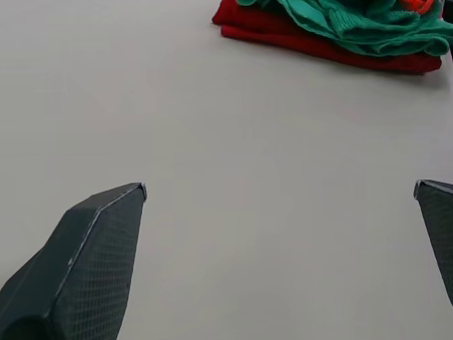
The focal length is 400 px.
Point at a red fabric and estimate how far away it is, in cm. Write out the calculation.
Position in the image: (252, 24)
Edges: (218, 9), (409, 73)
Apparent size = √((409 − 218)² + (73 − 9)²) = 201 px
Actual size ≈ 20.6 cm
Depth = focal length × actual size / apparent size = 400 × 20.6 / 201 = 41.0 cm
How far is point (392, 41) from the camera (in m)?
0.360
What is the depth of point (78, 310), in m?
0.062
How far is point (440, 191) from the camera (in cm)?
9.0
